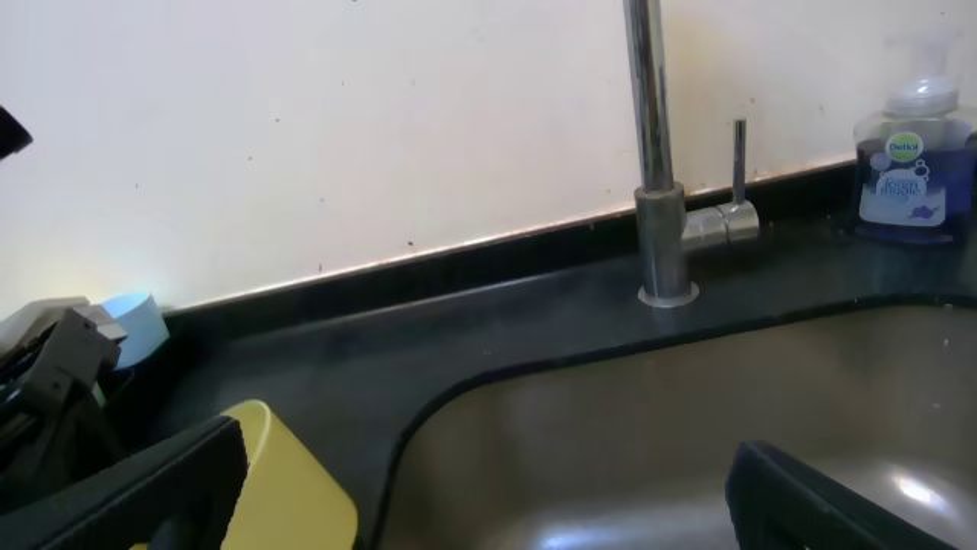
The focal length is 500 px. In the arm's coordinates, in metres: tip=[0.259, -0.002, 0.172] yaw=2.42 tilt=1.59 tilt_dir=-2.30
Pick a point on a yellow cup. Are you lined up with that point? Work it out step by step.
Yellow cup: pixel (292, 477)
Going straight down, the gripper lands: below the image
Offset right in the image ~ -0.118 m
Offset up in the image ~ 0.088 m
Image right, in the arm's axes = (cos(yaw), sin(yaw)) = (cos(2.42), sin(2.42)) = (-0.751, 0.661)
Image up, in the arm's axes = (-sin(yaw), cos(yaw)) = (-0.661, -0.751)
Move = offset right * image right + offset up * image up = -0.118 * (-0.751, 0.661) + 0.088 * (-0.661, -0.751) = (0.030, -0.144) m
Goal = tip + move = (0.259, -0.002) + (0.030, -0.144) = (0.289, -0.146) m
Length of the move = sqrt(0.030**2 + (-0.144)**2) = 0.147 m
Lined up (within 0.02 m)? 0.147 >= 0.02, so no
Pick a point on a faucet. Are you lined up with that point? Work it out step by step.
Faucet: pixel (657, 170)
Going straight down, the gripper lands: below the image
Offset right in the image ~ 0.116 m
Offset up in the image ~ 0.323 m
Image right, in the arm's axes = (cos(yaw), sin(yaw)) = (cos(2.42), sin(2.42)) = (-0.751, 0.661)
Image up, in the arm's axes = (-sin(yaw), cos(yaw)) = (-0.661, -0.751)
Move = offset right * image right + offset up * image up = 0.116 * (-0.751, 0.661) + 0.323 * (-0.661, -0.751) = (-0.301, -0.166) m
Goal = tip + move = (0.259, -0.002) + (-0.301, -0.166) = (-0.042, -0.168) m
Length of the move = sqrt((-0.301)**2 + (-0.166)**2) = 0.344 m
Lined up (within 0.02 m)? 0.344 >= 0.02, so no
